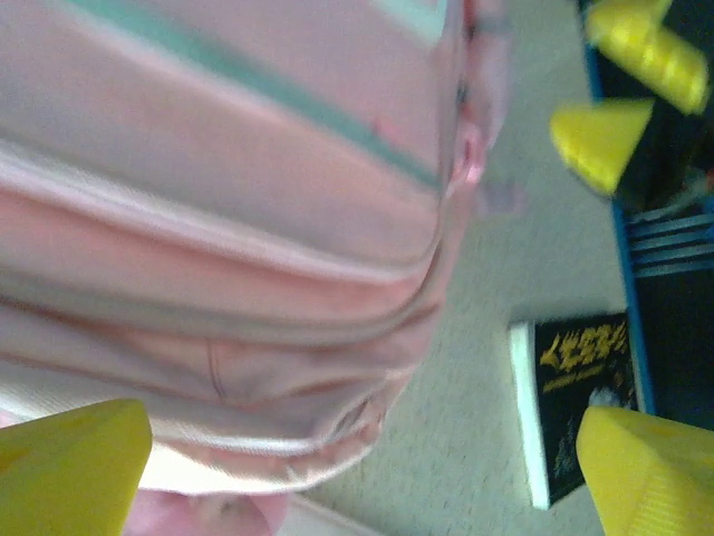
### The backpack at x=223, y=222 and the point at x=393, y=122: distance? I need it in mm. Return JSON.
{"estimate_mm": 103}

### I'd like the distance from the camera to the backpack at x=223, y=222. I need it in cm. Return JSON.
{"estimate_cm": 15.2}

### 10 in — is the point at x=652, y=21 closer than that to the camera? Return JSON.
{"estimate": true}

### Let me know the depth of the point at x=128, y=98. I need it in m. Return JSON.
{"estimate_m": 0.140}

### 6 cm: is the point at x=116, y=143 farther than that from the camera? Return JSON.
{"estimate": true}

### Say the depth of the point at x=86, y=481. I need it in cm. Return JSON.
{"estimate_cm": 7.5}

